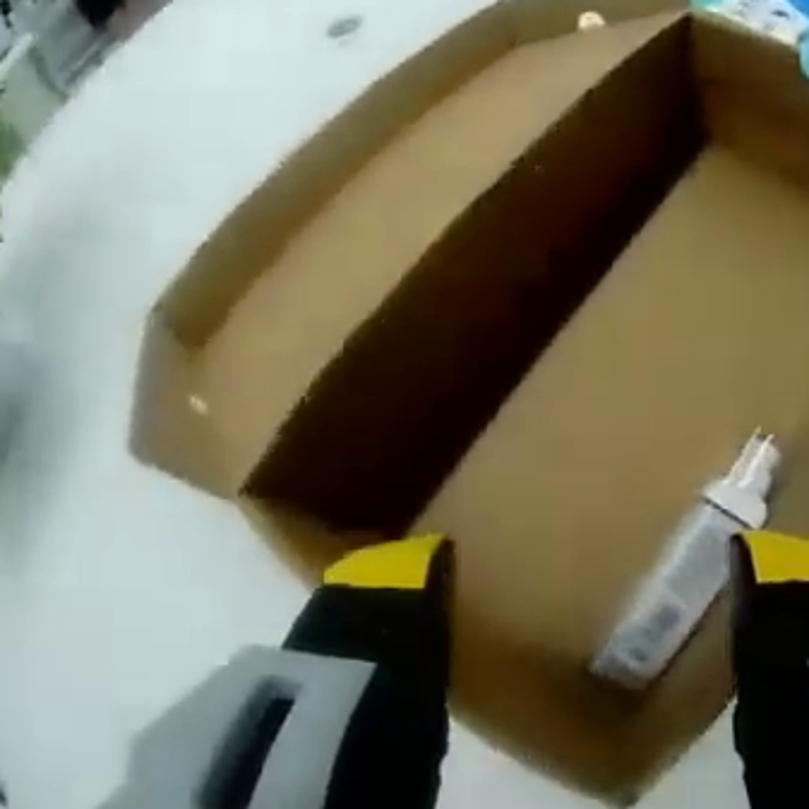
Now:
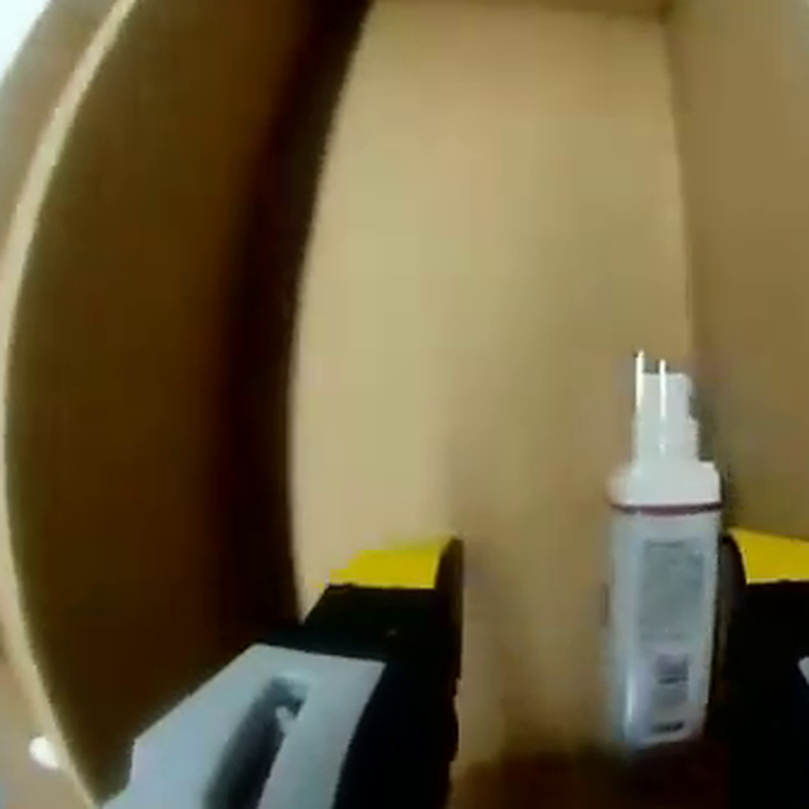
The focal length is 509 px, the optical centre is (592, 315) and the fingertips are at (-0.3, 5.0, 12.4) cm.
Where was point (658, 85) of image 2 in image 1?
out of view
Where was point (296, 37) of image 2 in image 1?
[644, 159]
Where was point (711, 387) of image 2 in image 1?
[793, 462]
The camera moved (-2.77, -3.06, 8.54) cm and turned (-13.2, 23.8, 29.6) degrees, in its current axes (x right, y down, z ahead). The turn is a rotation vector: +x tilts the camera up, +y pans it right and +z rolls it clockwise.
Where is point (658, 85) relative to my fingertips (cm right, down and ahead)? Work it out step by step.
Same point in image 1: out of view, so can't triangulate
Depth ≈ 18.4 cm
Right of the camera ≈ 2.6 cm
Down from the camera ≈ -9.0 cm
From the fingertips = (right, down, depth) − fingertips = (2.6, -9.0, 18.4) − (-0.3, 5.0, 12.4) = (2.9, -14.0, 6.0) cm
Would closing now pinch that exact spot? no
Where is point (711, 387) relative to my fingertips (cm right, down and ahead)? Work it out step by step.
Same point in image 1: (793, 462)
Lens distortion: too large to triangulate
Depth ≈ 14.6 cm
Right of the camera = (x − centre x) × depth ÷ focal length = (711 − 592) × 14.6 ÷ 509 = 3.4 cm
Down from the camera = (y − centre y) × depth ÷ focal length = (387 − 315) × 14.6 ÷ 509 = 2.1 cm
From the fingertips = (right, down, depth) − fingertips = (3.4, 2.1, 14.6) − (-0.3, 5.0, 12.4) = (3.7, -2.9, 2.2) cm
Would closing now pinch that exact spot? no
